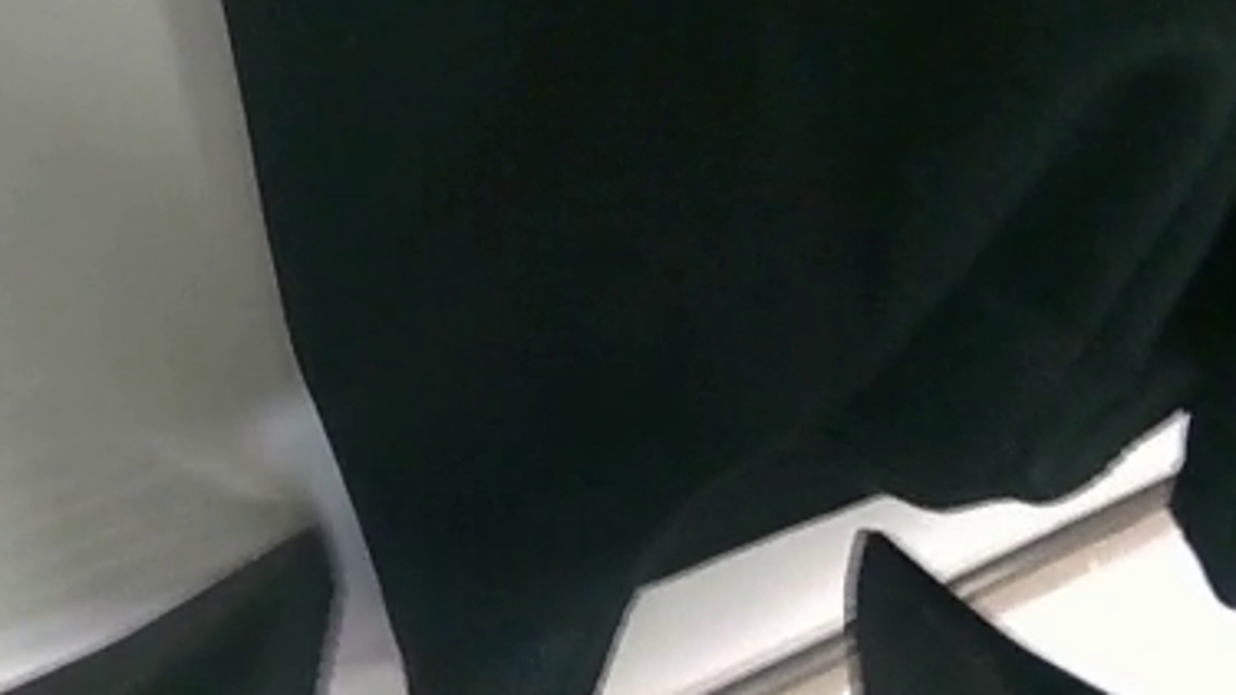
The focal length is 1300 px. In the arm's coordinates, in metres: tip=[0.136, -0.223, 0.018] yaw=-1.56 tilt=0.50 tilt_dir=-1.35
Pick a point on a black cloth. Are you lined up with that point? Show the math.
Black cloth: pixel (914, 44)
Going straight down, the gripper lands at: (580, 545)
Offset right in the image: about 0.030 m
Offset up in the image: about 0.061 m
Image right, in the arm's axes = (cos(yaw), sin(yaw)) = (cos(-1.56), sin(-1.56)) = (0.011, -1.000)
Image up, in the arm's axes = (-sin(yaw), cos(yaw)) = (1.000, 0.011)
Move = offset right * image right + offset up * image up = 0.030 * (0.011, -1.000) + 0.061 * (1.000, 0.011) = (0.061, -0.029) m
Target = tip + move = (0.136, -0.223) + (0.061, -0.029) = (0.197, -0.252) m
Distance to move = sqrt(0.061^2 + (-0.029)^2) = 0.068 m
Lined up (within 0.02 m)? 0.068 >= 0.02, so no
